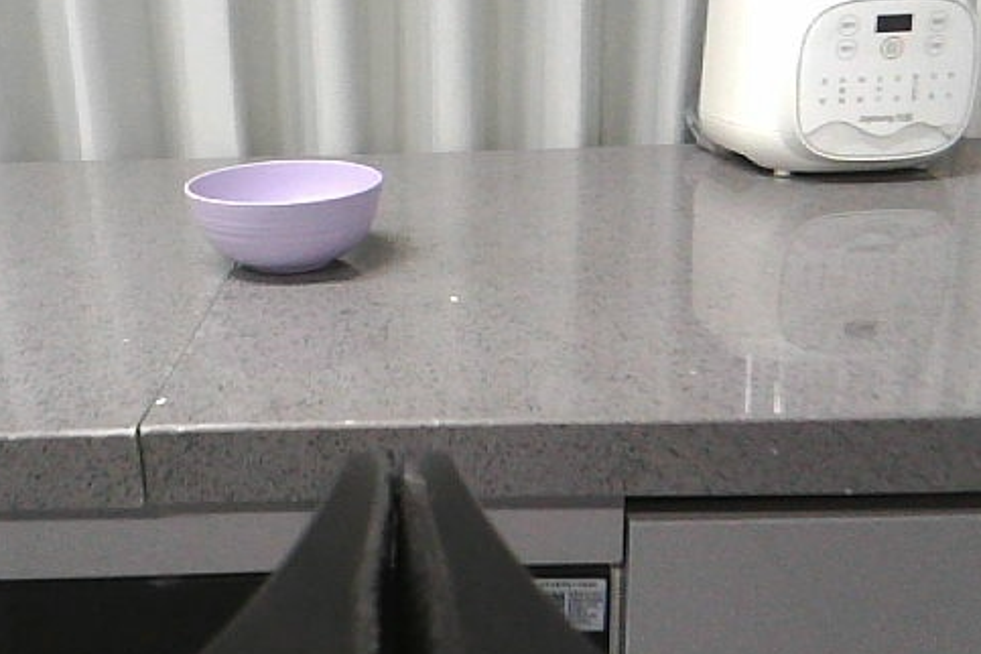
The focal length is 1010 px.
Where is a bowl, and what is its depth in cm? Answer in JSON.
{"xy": [283, 214], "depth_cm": 61.9}
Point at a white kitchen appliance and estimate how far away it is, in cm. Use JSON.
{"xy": [841, 23], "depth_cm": 80.5}
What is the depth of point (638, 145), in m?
1.055
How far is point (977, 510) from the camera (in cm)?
46.8
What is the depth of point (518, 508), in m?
0.477
